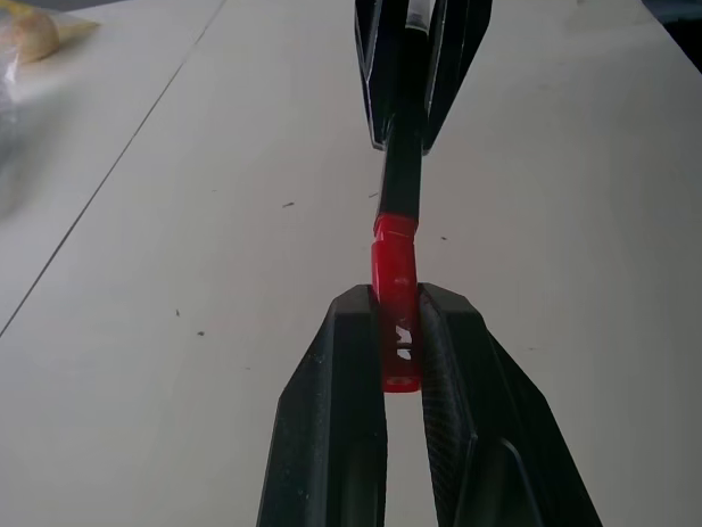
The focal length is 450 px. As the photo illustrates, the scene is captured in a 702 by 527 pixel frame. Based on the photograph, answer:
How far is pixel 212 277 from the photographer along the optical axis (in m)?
0.227

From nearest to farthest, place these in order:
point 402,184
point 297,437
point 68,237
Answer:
point 297,437
point 402,184
point 68,237

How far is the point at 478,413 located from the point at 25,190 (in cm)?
36.9

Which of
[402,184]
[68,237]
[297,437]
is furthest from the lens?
[68,237]

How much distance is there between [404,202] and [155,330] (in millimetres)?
155

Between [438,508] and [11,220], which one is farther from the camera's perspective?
[11,220]

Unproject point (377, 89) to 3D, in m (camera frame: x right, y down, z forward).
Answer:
(0.007, -0.046, 0.119)

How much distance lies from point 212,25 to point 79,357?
384mm

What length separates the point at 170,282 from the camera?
23.0cm

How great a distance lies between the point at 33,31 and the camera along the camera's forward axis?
0.452 meters

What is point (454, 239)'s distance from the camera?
211mm

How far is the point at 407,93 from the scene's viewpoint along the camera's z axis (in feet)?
0.393

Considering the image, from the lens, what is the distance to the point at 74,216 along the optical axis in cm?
28.7

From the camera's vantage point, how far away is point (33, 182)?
32.5cm

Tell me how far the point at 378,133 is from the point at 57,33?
52.6 centimetres

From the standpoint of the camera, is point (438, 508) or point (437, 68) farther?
point (437, 68)

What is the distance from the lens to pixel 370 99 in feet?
0.393

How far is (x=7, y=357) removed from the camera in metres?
0.221

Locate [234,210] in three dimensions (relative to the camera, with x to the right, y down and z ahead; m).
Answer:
(-0.066, -0.031, 0.256)

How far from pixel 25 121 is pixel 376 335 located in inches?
17.86

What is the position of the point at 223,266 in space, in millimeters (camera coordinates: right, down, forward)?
(-65, 2, 229)

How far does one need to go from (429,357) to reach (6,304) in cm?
26.4

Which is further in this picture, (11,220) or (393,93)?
(11,220)
